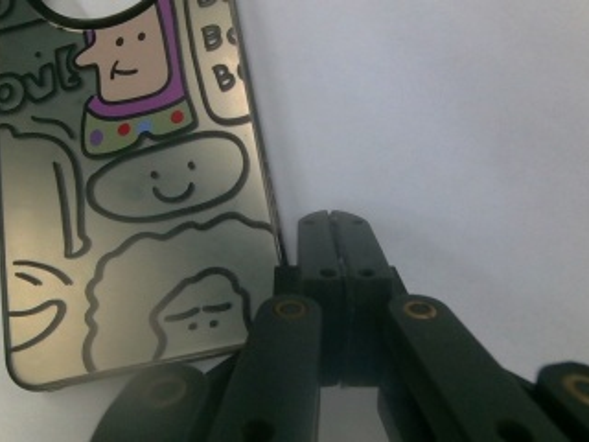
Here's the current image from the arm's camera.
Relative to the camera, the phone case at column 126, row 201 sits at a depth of 9.6 centimeters.
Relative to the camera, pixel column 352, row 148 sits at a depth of 11.7 centimeters.
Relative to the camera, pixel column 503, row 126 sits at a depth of 11.3 centimeters.
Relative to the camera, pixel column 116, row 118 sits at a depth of 9.9 centimeters.
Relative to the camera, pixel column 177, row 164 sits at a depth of 9.5 centimeters.
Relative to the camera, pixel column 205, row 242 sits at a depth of 9.3 centimeters.
